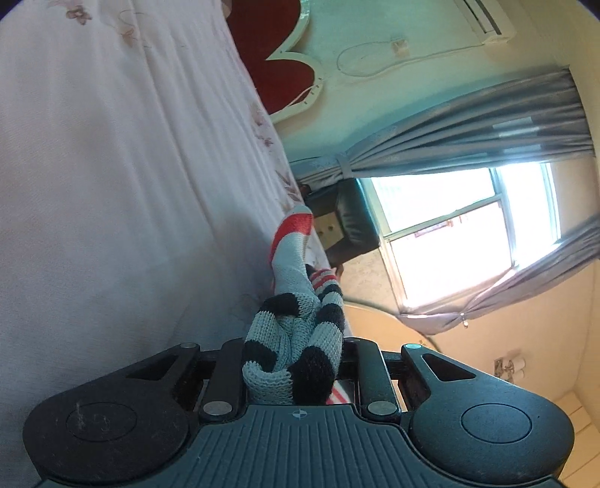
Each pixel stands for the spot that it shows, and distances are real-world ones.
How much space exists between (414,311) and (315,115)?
1.385m

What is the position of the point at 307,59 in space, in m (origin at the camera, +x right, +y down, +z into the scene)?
(0.034, -1.088, 1.247)

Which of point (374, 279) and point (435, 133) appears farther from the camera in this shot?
point (374, 279)

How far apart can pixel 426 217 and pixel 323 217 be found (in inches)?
26.38

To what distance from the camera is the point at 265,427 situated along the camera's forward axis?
0.056 meters

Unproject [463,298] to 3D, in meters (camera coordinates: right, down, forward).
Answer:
(1.109, 0.261, 1.688)

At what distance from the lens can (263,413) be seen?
0.061 m

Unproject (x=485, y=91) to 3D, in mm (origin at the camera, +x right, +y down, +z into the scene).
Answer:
(1099, -1007, 1176)

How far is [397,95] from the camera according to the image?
1.337 m

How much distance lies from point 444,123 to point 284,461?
1.651 metres

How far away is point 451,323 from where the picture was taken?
5.440ft

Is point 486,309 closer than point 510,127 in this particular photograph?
No

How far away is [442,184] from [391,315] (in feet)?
2.991

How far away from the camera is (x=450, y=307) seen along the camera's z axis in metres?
1.701

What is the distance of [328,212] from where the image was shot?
1472mm

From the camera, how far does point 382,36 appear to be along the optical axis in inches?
47.59

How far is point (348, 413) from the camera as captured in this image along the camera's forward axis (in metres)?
0.062

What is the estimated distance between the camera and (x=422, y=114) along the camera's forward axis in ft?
4.149

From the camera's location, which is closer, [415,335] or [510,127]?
[510,127]

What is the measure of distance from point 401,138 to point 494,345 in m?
1.662

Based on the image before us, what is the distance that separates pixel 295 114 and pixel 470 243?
1.355 metres
